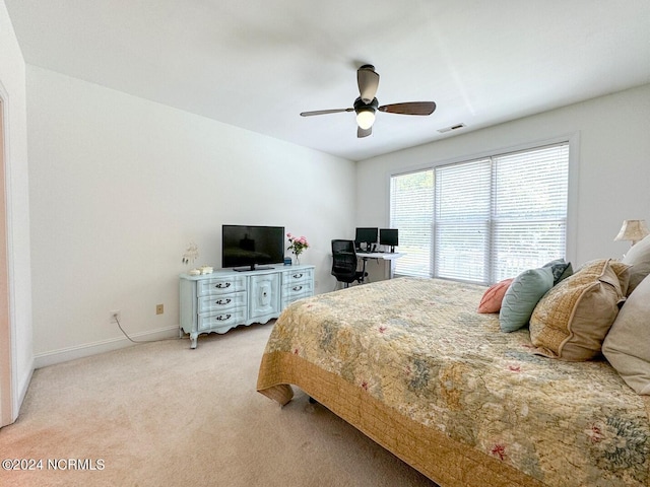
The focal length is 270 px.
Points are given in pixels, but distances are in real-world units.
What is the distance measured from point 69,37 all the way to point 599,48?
13.1 ft

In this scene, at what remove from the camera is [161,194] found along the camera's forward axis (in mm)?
2975

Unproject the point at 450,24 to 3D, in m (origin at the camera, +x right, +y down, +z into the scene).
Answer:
(0.87, -1.52, 1.84)

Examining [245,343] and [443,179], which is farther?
[443,179]

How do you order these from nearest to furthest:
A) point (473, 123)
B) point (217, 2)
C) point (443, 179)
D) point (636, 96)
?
1. point (217, 2)
2. point (636, 96)
3. point (473, 123)
4. point (443, 179)

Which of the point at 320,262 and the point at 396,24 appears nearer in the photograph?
the point at 396,24

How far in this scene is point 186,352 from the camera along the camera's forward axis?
269cm

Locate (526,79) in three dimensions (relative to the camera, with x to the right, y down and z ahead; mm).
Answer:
(1865, -1517, 2461)

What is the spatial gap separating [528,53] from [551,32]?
0.21m

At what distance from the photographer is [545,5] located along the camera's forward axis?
1675 millimetres

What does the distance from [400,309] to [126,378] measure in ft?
7.39

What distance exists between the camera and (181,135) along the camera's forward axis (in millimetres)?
3096

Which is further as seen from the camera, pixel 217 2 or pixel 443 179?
pixel 443 179

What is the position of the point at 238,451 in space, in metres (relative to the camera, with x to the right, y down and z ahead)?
(-0.47, 1.14, 1.45)

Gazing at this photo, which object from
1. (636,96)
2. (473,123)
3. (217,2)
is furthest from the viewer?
(473,123)

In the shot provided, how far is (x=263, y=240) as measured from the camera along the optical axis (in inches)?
141

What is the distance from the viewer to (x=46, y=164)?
2340mm

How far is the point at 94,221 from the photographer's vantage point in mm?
2580

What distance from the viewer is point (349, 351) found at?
1.39m

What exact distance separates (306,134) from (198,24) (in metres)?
2.07

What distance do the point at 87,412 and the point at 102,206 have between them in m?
1.82

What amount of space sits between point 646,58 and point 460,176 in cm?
194

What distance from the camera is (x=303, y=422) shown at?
1.69m
